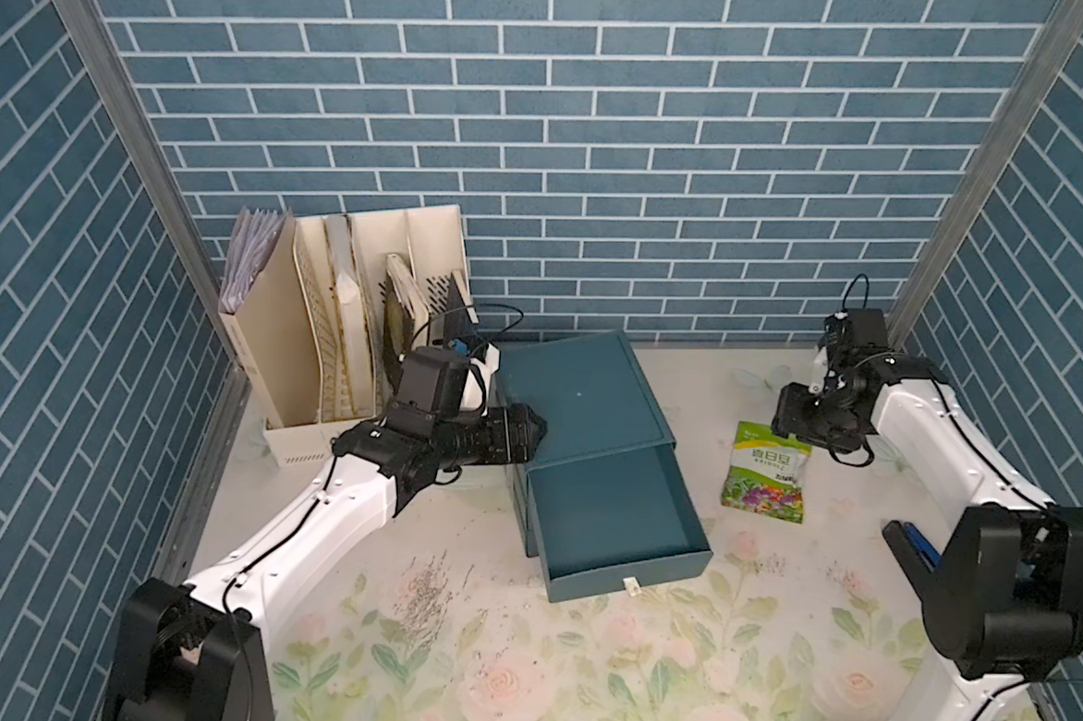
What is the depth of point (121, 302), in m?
0.93
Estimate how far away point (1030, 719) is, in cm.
84.1
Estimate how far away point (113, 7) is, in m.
0.84
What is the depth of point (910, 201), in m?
1.05
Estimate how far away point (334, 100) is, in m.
0.92
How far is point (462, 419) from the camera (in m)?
0.74
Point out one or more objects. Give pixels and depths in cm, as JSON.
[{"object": "white file organizer", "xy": [312, 324], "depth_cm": 104.1}, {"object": "dark striped notebook", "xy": [443, 292], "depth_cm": 117.5}, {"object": "purple folder stack", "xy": [257, 233], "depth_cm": 95.6}]
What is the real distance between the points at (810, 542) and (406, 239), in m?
0.77
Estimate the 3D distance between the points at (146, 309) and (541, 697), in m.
0.78
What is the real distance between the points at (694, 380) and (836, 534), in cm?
36.5
